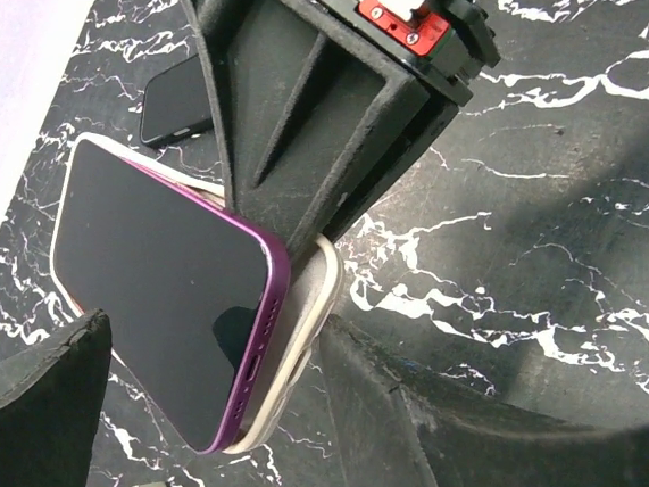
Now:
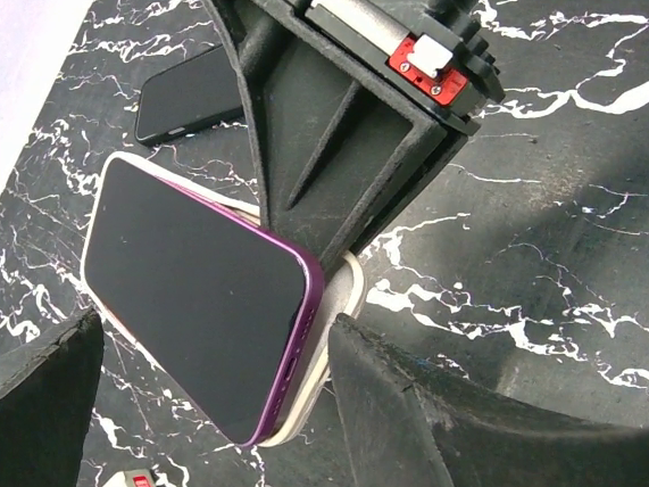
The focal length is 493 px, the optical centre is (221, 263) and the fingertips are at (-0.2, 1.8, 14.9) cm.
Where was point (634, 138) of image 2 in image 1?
out of view
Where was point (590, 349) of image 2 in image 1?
[628, 359]
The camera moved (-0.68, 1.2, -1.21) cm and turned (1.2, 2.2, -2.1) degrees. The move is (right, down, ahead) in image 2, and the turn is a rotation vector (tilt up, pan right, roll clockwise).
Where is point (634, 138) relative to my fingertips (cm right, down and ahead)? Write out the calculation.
Same point in image 1: out of view, so can't triangulate
Depth by eye ~ 24.8 cm
Right of the camera ~ 21.1 cm
Down from the camera ~ -6.4 cm
From the fingertips = (right, down, depth) - fingertips = (21.1, -6.4, 24.8) - (-0.2, 1.8, 14.9) = (21.3, -8.2, 9.9) cm
Between the fingers? no
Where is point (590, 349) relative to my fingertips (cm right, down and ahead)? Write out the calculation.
Same point in image 1: (628, 359)
Lens distortion: small
With the camera's turn undone = (628, 359) rotated by (-1.2, -2.2, 2.1) degrees = (595, 381)
Disparity in y = 381 - 349 = 32 px
Pixels from centre = 381 - 263 = 118 px
Depth = (focal length * move down - pixels from centre * move ahead) / disparity = (493 * 1.2 - 118 * (-1.21)) / 32 = (591.6 - (-142.78)) / 32 = 734.38 / 32 = 22.9 cm
Right of the camera ~ 17.4 cm
Down from the camera ~ 4.1 cm
From the fingertips = (right, down, depth) - fingertips = (17.4, 4.1, 22.9) - (-0.2, 1.8, 14.9) = (17.6, 2.3, 8.0) cm
Between the fingers? no
